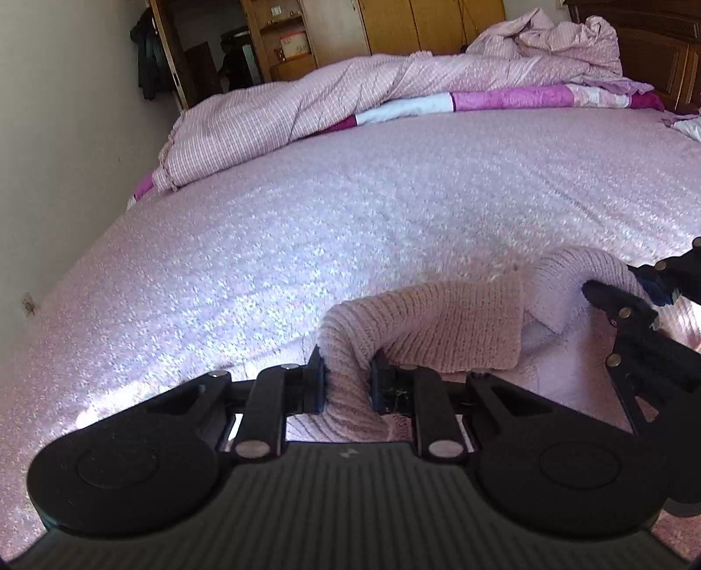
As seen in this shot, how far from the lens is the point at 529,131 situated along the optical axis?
0.58m

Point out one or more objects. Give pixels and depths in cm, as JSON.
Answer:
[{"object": "small pink knitted sweater", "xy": [443, 325], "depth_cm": 15.4}, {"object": "pink flowered bedsheet", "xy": [307, 246], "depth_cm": 38.8}]

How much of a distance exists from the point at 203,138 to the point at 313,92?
1.112 feet

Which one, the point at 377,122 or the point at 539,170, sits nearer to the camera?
the point at 539,170

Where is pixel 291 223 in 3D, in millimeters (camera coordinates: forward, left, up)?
(447, 81, 74)

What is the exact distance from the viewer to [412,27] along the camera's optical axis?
2010 millimetres

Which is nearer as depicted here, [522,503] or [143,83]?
[522,503]

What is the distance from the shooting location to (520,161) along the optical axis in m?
0.47

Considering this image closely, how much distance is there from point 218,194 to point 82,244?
1.60 metres

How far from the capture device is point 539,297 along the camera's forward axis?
0.17 metres

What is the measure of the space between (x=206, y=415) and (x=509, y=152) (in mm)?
591

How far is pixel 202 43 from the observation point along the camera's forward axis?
8.682ft

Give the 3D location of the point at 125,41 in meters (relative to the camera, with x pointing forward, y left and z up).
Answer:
(1.824, 2.020, 2.123)

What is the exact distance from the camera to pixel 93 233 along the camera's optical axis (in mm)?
1607

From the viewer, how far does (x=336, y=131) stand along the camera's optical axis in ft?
2.84

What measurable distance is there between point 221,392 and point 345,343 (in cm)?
5.7

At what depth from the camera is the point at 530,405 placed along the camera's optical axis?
0.245 ft

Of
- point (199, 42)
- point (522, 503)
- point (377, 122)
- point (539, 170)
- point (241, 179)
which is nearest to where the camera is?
point (522, 503)
